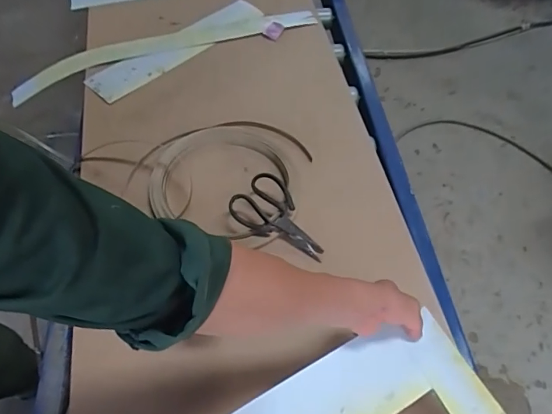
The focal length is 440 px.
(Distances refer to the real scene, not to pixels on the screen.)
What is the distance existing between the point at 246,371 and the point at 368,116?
2.072 feet

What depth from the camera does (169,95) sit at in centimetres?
101.8

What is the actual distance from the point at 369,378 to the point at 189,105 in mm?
867

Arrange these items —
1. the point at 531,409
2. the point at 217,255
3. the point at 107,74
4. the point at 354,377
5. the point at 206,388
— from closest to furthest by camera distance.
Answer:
1. the point at 217,255
2. the point at 354,377
3. the point at 206,388
4. the point at 107,74
5. the point at 531,409

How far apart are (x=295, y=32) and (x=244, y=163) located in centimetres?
47.0

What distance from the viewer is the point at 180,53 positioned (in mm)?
1044

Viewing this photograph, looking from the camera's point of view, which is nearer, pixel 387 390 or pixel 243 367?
pixel 387 390

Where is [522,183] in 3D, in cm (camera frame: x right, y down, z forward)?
(93.5, -8.7, 166.0)

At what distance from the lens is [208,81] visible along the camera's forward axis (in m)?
1.146

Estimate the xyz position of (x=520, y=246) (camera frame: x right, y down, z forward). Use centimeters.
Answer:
(85.3, 13.8, 152.4)

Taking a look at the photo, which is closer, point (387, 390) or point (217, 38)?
point (387, 390)

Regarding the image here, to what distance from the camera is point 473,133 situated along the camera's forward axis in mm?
1809

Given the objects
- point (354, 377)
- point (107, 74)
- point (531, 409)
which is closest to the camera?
point (354, 377)

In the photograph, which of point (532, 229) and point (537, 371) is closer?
point (537, 371)

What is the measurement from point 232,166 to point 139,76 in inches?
14.44

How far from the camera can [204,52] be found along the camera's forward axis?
111.7 centimetres

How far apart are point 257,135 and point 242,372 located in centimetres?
47.9

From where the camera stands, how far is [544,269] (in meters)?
1.486

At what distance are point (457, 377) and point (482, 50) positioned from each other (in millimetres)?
1949

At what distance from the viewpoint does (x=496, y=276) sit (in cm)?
147.8

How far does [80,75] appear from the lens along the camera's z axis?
3.422 feet

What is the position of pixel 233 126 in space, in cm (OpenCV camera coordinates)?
(-8.9, -16.8, 91.3)

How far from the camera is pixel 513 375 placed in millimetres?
1279
